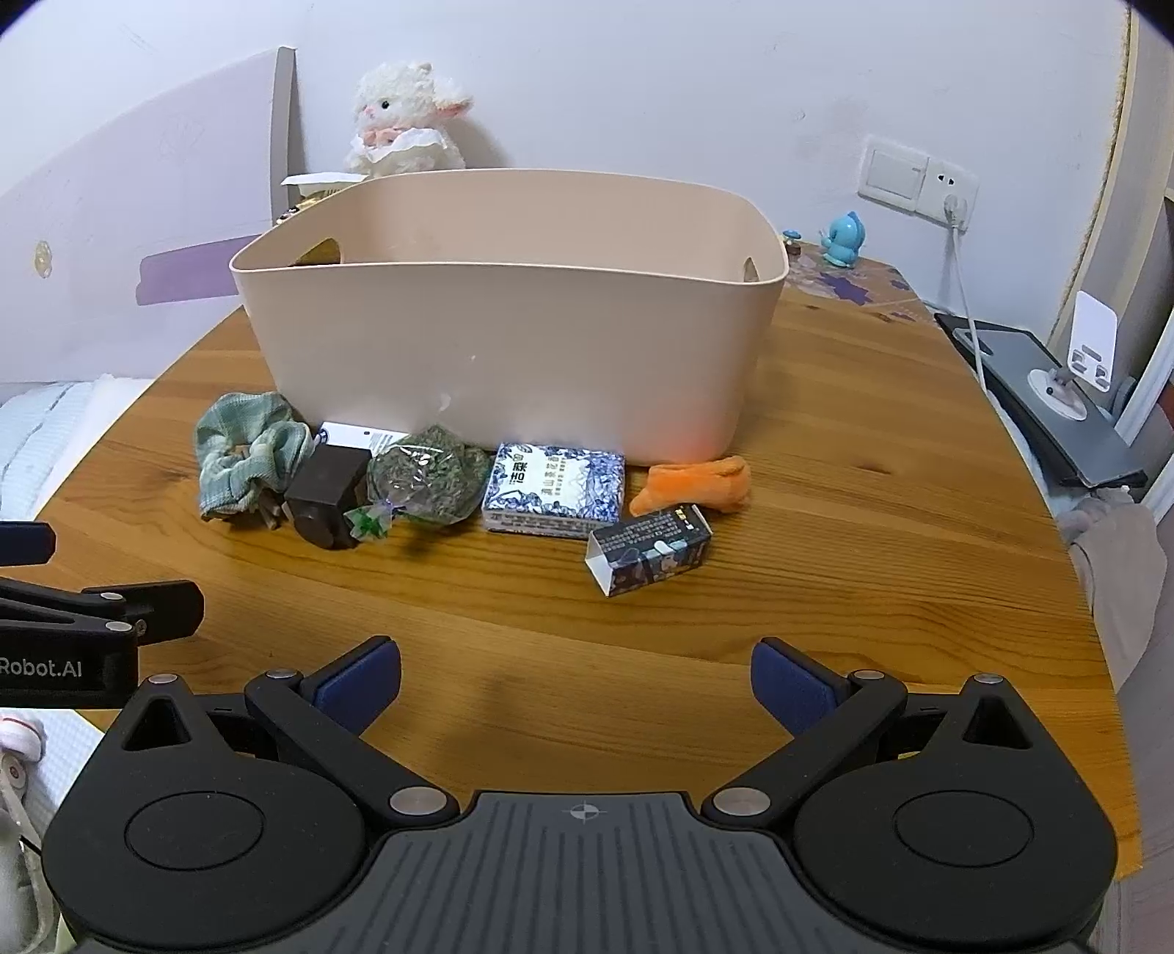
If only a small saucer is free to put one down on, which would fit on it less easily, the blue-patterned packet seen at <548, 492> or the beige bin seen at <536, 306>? The beige bin
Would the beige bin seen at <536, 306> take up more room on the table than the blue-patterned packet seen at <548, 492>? Yes
